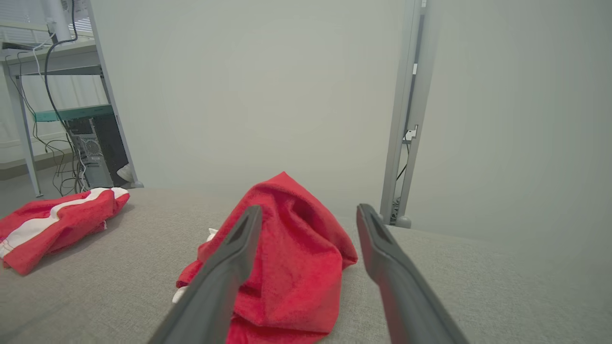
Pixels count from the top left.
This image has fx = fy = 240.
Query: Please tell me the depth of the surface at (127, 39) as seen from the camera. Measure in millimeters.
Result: About 742 mm from the camera.
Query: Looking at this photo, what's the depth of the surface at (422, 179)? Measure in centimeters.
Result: I'd say 61.2 cm.
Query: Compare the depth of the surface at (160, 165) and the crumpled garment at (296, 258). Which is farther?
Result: the surface at (160, 165)
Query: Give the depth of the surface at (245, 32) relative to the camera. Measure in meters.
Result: Close to 0.627 m.
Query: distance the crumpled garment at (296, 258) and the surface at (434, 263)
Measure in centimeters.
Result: roughly 20.4 cm
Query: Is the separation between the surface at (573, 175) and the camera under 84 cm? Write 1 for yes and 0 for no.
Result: 1
